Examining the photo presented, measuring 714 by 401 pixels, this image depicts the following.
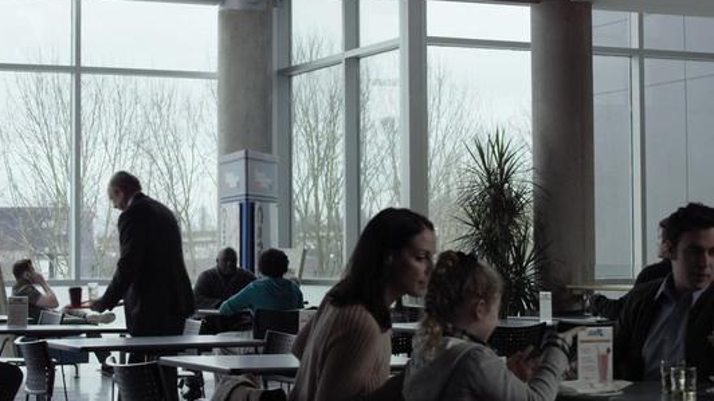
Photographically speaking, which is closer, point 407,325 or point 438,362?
point 438,362

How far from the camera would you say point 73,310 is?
11022mm

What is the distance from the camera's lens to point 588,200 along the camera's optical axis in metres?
12.2

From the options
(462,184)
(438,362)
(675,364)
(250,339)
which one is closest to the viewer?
(438,362)

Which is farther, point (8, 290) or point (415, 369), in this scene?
point (8, 290)

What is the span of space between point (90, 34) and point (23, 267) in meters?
4.61

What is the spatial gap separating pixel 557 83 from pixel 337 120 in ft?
16.4

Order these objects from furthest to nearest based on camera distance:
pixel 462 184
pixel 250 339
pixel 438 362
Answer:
pixel 462 184 > pixel 250 339 > pixel 438 362

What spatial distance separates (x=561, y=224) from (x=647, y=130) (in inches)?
181

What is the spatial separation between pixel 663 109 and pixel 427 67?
3096mm

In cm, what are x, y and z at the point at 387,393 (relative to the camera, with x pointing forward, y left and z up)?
(420, -8, -54)

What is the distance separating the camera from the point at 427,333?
394 cm

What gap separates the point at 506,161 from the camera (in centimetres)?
1334

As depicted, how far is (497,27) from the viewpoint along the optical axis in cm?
1546

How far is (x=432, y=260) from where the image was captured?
4.44 metres

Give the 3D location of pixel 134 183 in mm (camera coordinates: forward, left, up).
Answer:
(8966, 1332, 104)

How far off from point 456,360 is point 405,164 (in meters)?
10.5

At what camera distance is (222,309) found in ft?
33.9

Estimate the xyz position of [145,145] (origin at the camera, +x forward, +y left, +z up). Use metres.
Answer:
(17.36, 2.46, 0.64)

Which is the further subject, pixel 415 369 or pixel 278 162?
pixel 278 162

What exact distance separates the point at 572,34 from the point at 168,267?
4.46 metres

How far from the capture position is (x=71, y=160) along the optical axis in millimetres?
17017

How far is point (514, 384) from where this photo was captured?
3.85 metres
